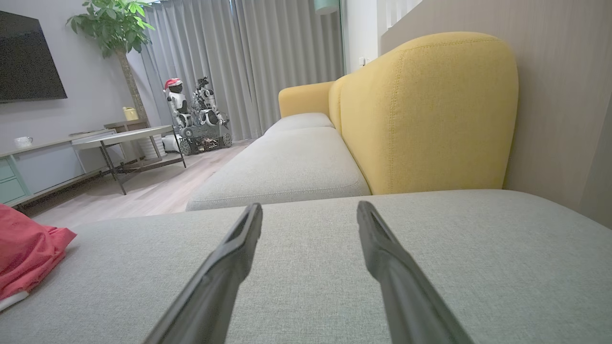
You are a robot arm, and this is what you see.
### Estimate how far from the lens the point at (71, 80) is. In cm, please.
About 236.1 centimeters from the camera.

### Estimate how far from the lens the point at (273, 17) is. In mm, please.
Approximately 3243 millimeters.

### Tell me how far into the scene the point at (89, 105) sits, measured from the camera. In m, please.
Somewhere near 2.564 meters.

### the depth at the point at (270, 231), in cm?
Roughly 38.0 centimeters.

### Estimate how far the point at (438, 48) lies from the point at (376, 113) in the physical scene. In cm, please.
Estimated: 18.2 centimeters.

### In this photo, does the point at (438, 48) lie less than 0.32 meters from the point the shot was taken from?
no

